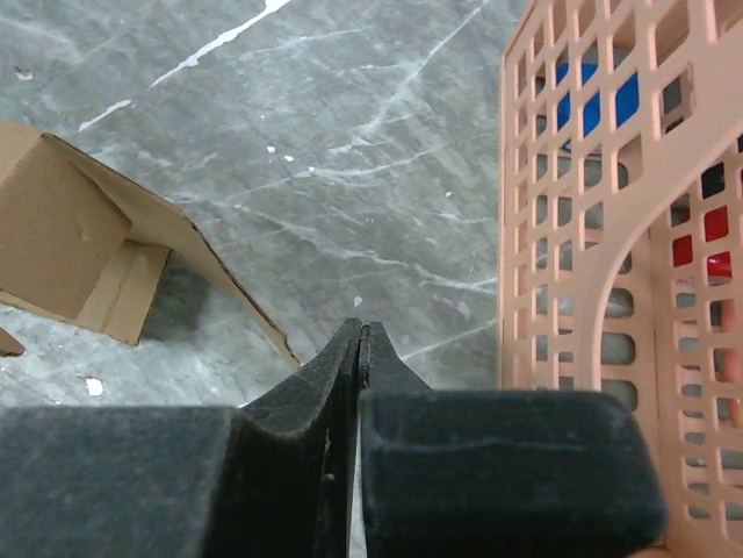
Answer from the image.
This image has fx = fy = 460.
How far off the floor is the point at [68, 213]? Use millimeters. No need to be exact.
75
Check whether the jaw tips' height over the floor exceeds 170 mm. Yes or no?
no
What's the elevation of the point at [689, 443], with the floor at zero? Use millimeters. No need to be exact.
24
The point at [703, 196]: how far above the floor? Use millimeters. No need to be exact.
38
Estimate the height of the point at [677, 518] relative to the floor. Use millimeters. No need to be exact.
16
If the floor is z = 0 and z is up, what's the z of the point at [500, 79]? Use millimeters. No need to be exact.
0
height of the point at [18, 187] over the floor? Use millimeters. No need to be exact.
93
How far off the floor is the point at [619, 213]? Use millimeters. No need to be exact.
104
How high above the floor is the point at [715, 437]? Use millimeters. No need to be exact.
40
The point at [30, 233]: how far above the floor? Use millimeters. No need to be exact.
84
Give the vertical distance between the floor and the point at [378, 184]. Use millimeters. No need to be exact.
0
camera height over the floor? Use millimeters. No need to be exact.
229
